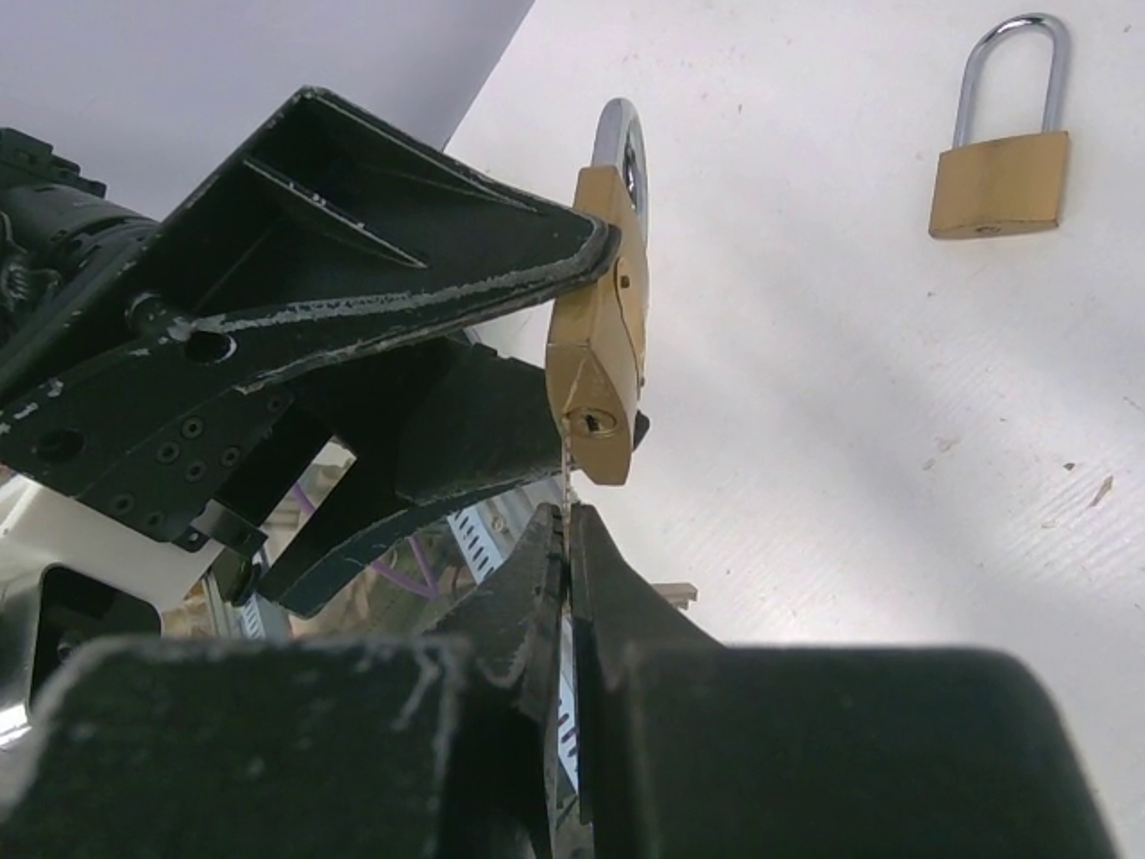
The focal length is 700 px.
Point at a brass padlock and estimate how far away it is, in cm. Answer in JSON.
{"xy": [995, 187], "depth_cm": 34.2}
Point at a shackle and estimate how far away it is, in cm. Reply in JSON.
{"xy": [963, 117], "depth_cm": 36.9}
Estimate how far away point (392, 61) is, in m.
0.70
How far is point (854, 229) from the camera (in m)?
0.40
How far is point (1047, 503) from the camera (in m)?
0.32
